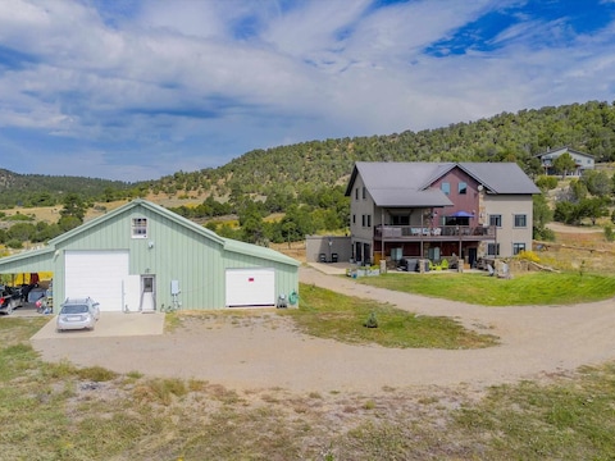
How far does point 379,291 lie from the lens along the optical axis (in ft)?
96.1

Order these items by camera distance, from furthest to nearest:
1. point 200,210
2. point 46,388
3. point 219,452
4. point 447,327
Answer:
1. point 200,210
2. point 447,327
3. point 46,388
4. point 219,452

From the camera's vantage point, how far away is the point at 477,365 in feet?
50.1

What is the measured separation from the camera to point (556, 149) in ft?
267

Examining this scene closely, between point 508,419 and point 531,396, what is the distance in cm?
187

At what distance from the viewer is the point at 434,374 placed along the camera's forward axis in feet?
46.9

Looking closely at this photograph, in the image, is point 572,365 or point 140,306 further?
point 140,306

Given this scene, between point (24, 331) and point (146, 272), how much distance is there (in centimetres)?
573

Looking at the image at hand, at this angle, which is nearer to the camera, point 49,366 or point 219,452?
point 219,452

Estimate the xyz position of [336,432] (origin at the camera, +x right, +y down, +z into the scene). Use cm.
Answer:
(58, 413, 1019)

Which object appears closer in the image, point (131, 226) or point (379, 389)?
point (379, 389)

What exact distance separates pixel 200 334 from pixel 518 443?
11.8 m

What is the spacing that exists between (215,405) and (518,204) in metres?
37.8

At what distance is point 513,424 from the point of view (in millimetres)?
10813

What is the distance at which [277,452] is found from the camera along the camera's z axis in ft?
30.3

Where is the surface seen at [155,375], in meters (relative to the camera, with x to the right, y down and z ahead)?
(-4.26, 4.08, 13.61)

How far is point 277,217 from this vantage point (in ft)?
233

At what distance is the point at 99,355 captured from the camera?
15.5m

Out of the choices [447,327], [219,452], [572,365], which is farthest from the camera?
[447,327]

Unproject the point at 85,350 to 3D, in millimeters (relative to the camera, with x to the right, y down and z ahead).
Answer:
(-7445, 4015, 16092)

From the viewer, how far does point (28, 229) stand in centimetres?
7120

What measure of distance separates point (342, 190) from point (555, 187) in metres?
29.0

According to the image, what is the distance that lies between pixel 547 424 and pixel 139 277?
58.0 feet
